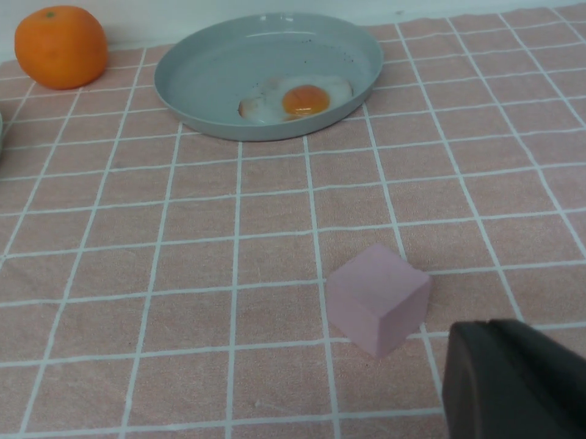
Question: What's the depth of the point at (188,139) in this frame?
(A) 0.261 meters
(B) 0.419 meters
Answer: (B) 0.419 meters

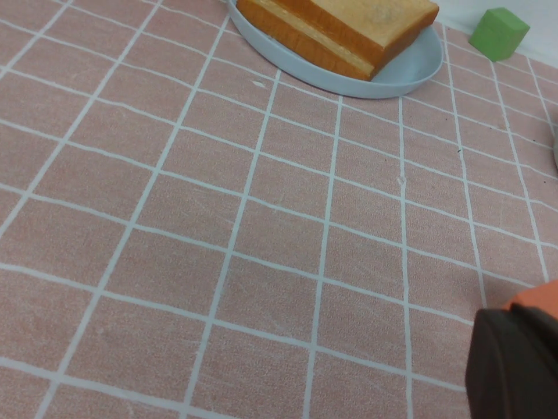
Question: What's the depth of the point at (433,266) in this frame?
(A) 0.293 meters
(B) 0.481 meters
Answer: (A) 0.293 meters

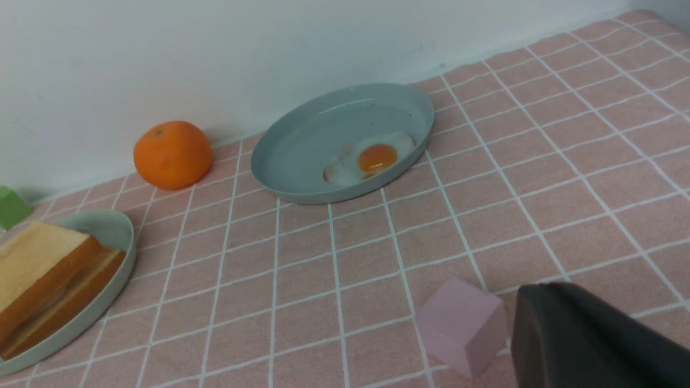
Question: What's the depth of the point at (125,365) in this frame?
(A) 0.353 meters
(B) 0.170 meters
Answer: (A) 0.353 meters

